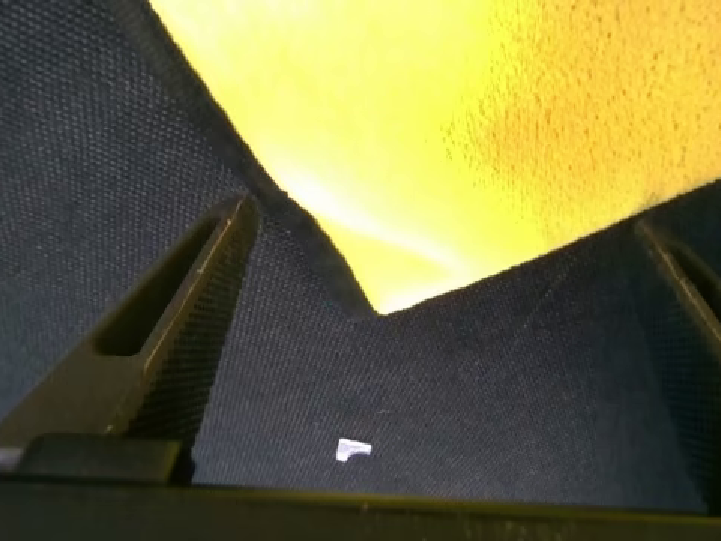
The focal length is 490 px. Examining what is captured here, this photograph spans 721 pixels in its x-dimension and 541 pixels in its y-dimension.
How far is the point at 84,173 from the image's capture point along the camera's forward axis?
13.8 centimetres

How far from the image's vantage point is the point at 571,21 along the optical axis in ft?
0.323

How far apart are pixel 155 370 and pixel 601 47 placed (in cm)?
10.7

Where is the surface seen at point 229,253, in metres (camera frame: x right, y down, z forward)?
(-0.028, -0.004, 0.106)

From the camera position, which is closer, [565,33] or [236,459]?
[565,33]

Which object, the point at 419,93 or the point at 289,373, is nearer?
the point at 419,93

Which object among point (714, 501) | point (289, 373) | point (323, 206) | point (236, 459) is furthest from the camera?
point (236, 459)

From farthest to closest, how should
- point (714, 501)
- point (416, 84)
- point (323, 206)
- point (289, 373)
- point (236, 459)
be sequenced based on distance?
point (236, 459) > point (289, 373) > point (323, 206) > point (416, 84) > point (714, 501)

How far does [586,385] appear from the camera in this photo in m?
0.154

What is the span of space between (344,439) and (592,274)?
0.110 m

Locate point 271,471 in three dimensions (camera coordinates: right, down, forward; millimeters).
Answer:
(-37, 84, 206)

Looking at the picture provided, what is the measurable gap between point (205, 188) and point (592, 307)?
0.378 feet

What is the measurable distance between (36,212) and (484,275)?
132 mm

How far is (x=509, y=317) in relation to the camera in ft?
0.472

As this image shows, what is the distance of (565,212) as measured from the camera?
0.122 meters

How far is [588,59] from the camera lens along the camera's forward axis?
4.01 inches

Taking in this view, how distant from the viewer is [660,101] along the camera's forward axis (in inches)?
4.10

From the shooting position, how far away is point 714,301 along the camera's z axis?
8.8cm

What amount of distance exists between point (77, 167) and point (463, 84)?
0.347 feet

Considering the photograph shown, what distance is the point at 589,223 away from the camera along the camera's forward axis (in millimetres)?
123

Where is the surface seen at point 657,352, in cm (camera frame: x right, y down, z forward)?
(6.3, 1.7, 9.8)

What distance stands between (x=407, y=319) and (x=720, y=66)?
0.100 m

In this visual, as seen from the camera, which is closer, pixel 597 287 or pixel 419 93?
pixel 419 93
